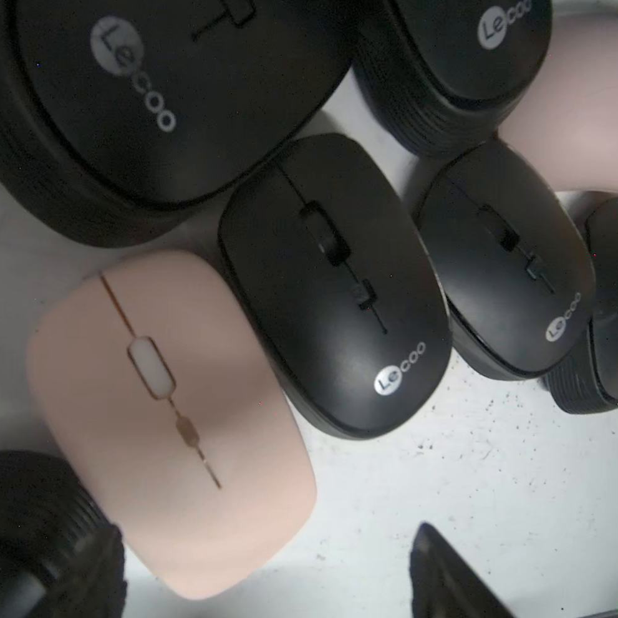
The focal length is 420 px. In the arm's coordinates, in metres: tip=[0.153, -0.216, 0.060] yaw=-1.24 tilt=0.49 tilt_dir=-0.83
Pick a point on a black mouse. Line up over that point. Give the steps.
Black mouse: at (327, 260)
Going straight down, the gripper lands at: (225, 477)
Error right in the image ≈ 0.032 m
Error up in the image ≈ 0.053 m
Image right, in the arm's axes = (cos(yaw), sin(yaw)) = (cos(-1.24), sin(-1.24)) = (0.325, -0.946)
Image up, in the arm's axes = (-sin(yaw), cos(yaw)) = (0.946, 0.325)
Move = error right × image right + error up × image up = 0.032 × (0.325, -0.946) + 0.053 × (0.946, 0.325) = (0.061, -0.013) m
Target = tip + move = (0.153, -0.216) + (0.061, -0.013) = (0.214, -0.229) m
Length of the move = √(0.061² + (-0.013)²) = 0.062 m
Lined up before the move (within 0.02 m)? 0.062 ≥ 0.02, so no
